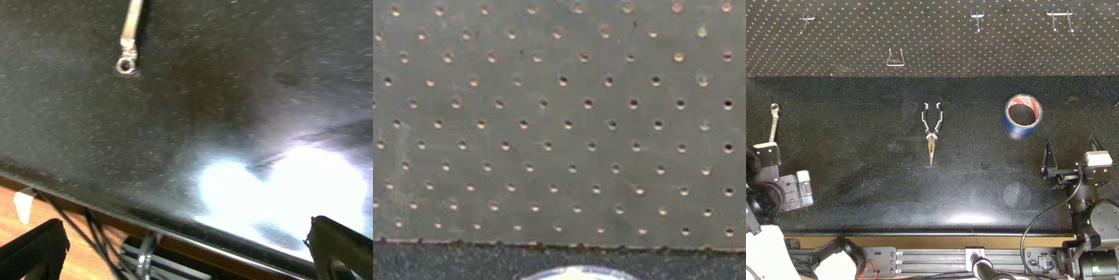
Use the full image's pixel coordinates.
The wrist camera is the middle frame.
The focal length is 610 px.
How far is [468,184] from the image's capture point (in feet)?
1.269

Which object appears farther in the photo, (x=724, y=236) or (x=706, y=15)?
(x=724, y=236)

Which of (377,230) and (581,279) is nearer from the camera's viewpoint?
(581,279)

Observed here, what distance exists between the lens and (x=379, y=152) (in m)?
0.399

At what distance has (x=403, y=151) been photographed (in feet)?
1.290

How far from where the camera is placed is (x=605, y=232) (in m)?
0.367

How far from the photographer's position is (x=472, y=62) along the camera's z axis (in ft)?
1.172

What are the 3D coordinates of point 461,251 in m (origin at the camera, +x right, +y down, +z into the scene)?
(-0.058, 0.069, 0.397)

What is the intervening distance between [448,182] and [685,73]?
0.161 metres

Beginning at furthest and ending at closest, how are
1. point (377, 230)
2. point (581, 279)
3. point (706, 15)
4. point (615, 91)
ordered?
point (377, 230) → point (615, 91) → point (706, 15) → point (581, 279)

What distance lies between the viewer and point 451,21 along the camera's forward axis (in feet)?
1.159

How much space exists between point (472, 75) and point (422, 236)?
0.116 metres

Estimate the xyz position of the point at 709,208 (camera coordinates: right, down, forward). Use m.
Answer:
(0.085, 0.039, 0.339)

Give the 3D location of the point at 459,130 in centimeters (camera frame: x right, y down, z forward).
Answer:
(-5.5, -0.5, 37.5)

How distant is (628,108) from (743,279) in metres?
0.114

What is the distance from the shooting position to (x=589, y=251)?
373mm

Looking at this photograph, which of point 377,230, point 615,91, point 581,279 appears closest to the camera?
point 581,279

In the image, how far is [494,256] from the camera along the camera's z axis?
387mm

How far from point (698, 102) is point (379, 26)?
180 millimetres

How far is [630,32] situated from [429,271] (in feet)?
0.612

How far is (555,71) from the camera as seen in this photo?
34.2 cm

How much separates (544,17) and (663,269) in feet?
0.504

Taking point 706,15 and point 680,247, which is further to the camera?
point 680,247
